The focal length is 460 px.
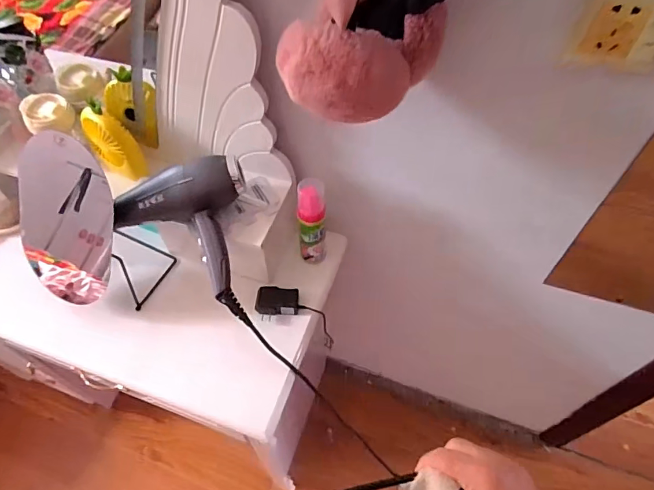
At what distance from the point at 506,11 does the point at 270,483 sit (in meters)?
1.052

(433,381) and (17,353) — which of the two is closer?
(17,353)

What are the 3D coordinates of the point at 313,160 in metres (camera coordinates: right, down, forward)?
(-0.023, -0.134, 0.737)

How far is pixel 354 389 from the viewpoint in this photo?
3.995ft

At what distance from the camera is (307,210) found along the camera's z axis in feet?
2.243

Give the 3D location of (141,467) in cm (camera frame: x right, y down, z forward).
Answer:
(-48.1, 57.8, 114.8)

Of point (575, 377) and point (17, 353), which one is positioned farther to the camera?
point (575, 377)

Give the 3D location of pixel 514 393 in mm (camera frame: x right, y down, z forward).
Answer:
(524, 418, 1308)

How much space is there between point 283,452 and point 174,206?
73.4cm

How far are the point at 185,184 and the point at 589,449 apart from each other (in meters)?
1.101

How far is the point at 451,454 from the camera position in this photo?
0.415 m

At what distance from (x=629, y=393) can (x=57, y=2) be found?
6.208 feet

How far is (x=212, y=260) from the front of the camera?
64.4cm

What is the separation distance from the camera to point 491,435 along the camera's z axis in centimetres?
114.6

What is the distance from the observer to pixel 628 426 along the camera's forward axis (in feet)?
3.536

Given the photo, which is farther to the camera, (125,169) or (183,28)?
(125,169)

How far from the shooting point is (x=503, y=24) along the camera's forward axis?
1.917 ft

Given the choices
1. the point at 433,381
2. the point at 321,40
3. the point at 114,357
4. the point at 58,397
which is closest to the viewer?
the point at 321,40

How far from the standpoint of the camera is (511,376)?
51.77 inches

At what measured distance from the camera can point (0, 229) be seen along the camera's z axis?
30.86 inches

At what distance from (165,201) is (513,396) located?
112.2 cm

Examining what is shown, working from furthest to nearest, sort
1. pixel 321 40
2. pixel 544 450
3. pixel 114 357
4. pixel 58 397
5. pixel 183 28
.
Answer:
pixel 58 397 → pixel 544 450 → pixel 114 357 → pixel 183 28 → pixel 321 40

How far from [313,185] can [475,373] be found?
988 millimetres
